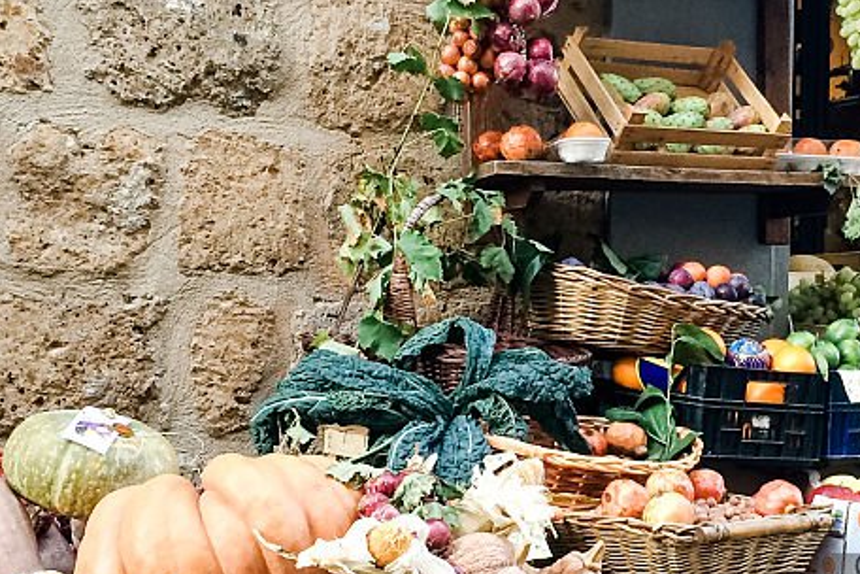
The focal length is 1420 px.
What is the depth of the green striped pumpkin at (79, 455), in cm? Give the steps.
Opposite edges: (0, 461), (180, 460)
True size ~ 36.7 cm
Apparent size = sqrt((180 - 0)**2 + (461 - 460)**2) = 180 px
Distance from the camera = focal length * true size / apparent size = 1420 * 36.7 / 180 = 289.5 cm
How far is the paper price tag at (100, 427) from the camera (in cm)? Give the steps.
Opposite edges: (74, 413), (129, 436)
True size ~ 12.4 cm
Apparent size = sqrt((129 - 74)**2 + (436 - 413)**2) = 60 px
Distance from the camera = focal length * true size / apparent size = 1420 * 12.4 / 60 = 293.5 cm
